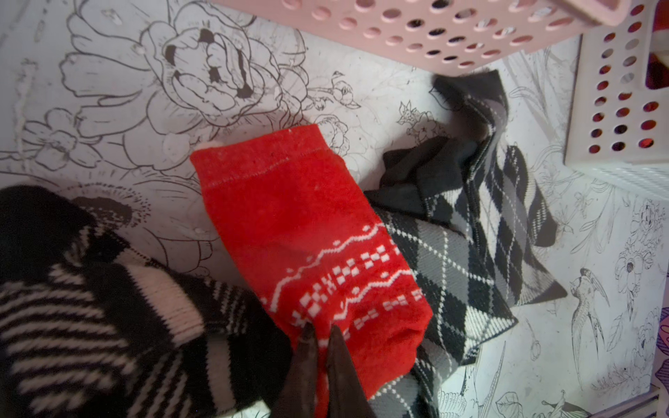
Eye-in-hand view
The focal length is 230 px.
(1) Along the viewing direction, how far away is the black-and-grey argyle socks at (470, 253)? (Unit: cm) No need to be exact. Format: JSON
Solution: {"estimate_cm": 14}
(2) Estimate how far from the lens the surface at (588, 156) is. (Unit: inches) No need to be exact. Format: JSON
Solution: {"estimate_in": 9}
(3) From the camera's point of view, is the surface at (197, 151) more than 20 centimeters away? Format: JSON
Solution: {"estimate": false}
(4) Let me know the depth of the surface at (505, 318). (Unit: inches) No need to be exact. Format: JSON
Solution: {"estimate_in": 6}
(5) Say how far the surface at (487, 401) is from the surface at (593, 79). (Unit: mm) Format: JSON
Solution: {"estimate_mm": 318}
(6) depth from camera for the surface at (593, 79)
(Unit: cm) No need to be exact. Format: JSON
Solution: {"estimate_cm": 24}
